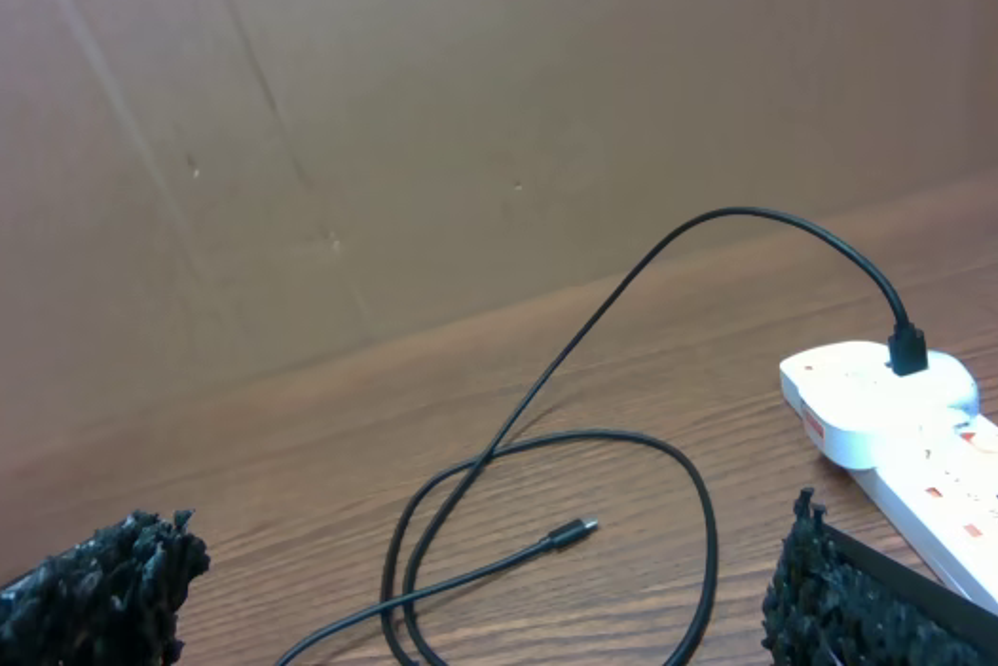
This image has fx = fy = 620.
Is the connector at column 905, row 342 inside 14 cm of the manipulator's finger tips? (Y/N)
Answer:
N
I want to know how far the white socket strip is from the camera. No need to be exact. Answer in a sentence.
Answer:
That's 25 cm.
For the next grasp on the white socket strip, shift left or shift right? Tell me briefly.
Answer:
Right!
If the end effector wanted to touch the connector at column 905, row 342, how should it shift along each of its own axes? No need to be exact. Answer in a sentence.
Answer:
Shift 19 cm to the right, 5 cm down and 18 cm forward.
